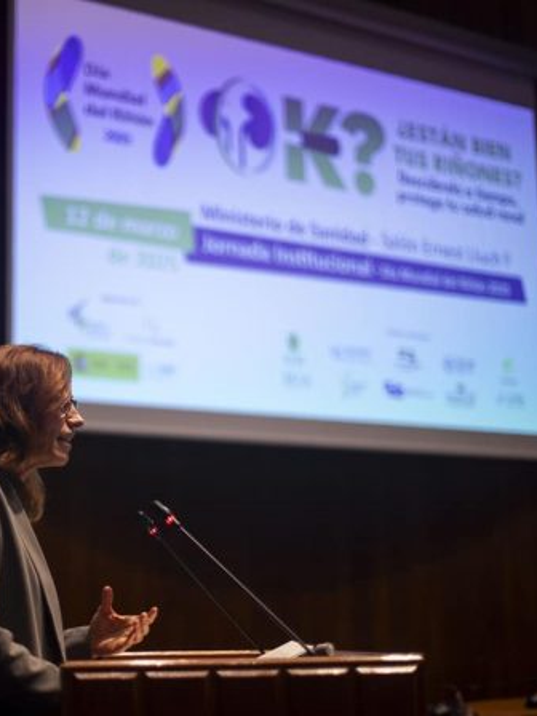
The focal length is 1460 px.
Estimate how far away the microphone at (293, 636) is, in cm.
237.3
